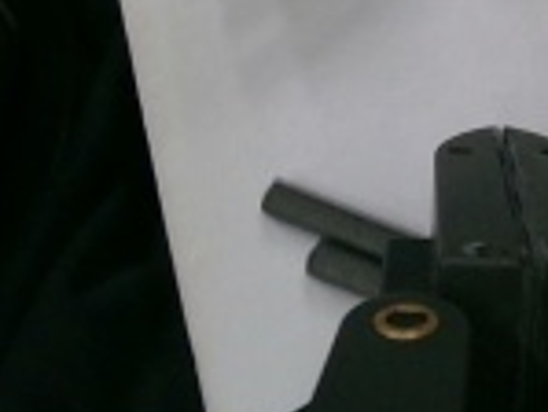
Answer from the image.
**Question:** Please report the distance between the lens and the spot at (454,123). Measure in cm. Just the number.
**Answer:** 13.5

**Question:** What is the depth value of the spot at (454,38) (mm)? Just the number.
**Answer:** 141

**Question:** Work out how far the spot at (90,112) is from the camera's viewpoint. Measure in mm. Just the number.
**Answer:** 241

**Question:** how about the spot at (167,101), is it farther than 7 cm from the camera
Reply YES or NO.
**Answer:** YES

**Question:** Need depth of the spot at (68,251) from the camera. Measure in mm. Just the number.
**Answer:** 231

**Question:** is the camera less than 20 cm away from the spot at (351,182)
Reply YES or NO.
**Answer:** YES

